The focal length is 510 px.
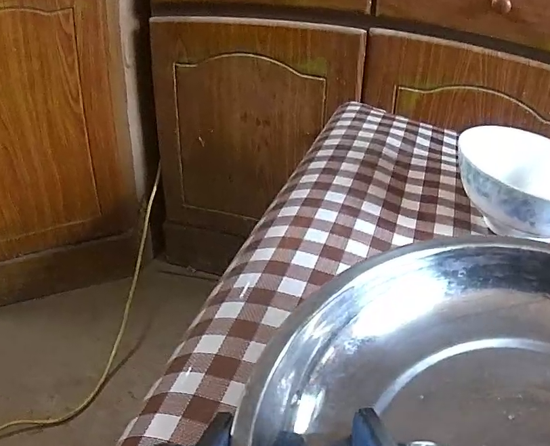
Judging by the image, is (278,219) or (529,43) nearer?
(278,219)

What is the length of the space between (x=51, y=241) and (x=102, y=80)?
32.9cm

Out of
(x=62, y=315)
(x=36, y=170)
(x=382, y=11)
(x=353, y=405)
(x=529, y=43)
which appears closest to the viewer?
(x=353, y=405)

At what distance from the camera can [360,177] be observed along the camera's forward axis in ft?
1.446

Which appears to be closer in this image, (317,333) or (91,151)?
(317,333)

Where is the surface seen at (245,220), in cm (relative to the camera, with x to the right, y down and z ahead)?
(-5.4, -0.5, 93.6)

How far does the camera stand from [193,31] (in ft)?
2.563

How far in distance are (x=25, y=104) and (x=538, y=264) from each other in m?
0.823

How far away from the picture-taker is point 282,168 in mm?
849

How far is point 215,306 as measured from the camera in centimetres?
30.7

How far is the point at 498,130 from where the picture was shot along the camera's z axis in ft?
1.353

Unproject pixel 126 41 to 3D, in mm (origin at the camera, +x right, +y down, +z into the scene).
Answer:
(-255, -321, 811)

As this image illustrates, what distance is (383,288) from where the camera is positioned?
0.189 meters

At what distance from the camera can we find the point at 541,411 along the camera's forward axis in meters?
0.164

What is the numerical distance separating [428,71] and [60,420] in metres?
0.785

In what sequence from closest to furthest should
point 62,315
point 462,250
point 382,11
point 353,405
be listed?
point 353,405 → point 462,250 → point 382,11 → point 62,315

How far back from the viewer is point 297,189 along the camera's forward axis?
0.428 meters

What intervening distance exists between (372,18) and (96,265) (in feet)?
2.289

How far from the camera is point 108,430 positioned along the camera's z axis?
719 mm

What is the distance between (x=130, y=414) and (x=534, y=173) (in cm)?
67.7

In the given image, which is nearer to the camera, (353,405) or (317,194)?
(353,405)

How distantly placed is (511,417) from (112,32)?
0.817 meters

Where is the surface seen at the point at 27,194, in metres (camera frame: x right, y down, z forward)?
(-0.455, -0.067, 0.856)
